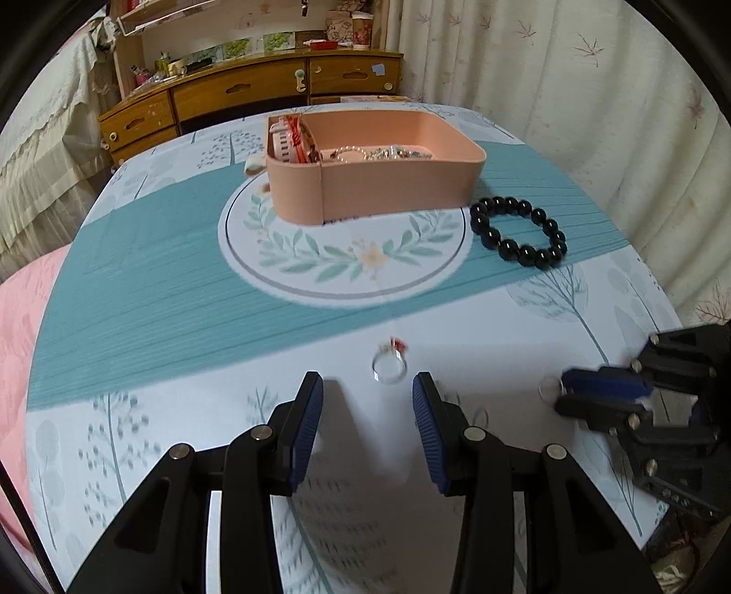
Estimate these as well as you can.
> Tell me the distance from the viewpoint to the red stone near (389, 363). No need to be exact. Reply in plain English.
14 centimeters.
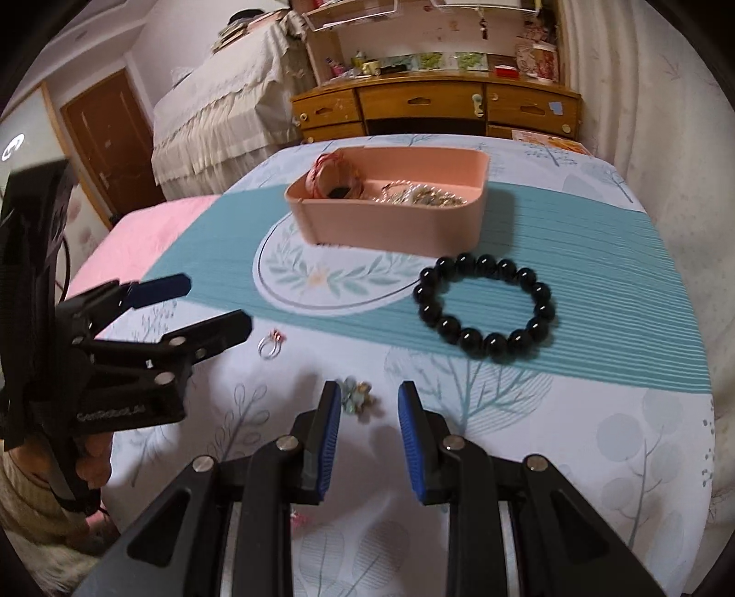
> Tell me the distance from the viewpoint to the flower brooch near (361, 397). No need to be exact. Reply in plain English.
15 centimeters.
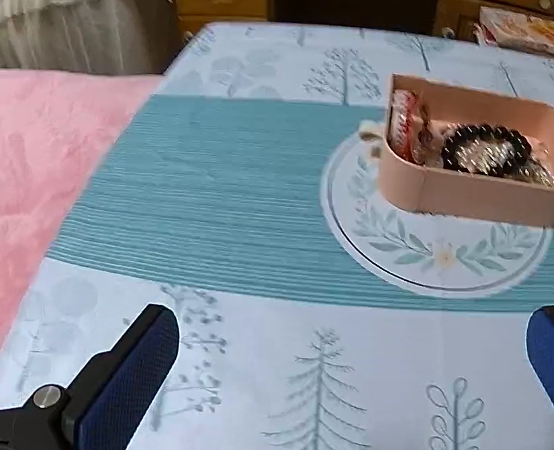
> Tell me the distance from the viewpoint to the table near (229, 207). No need to be exact. Reply in plain English.
34 centimeters.
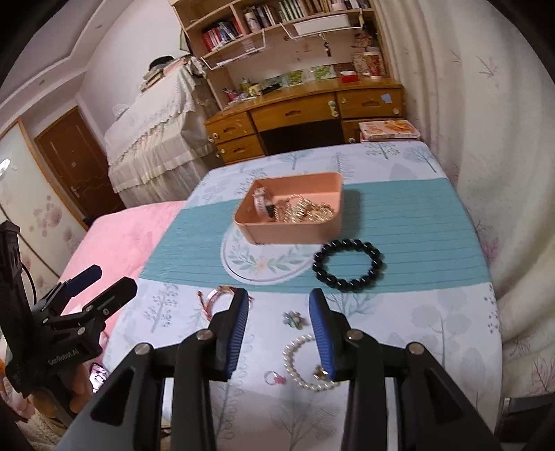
> Tell me the distance from the viewpoint to the point at (388, 275). No need to be exact. Reply in plain English.
25 centimeters.
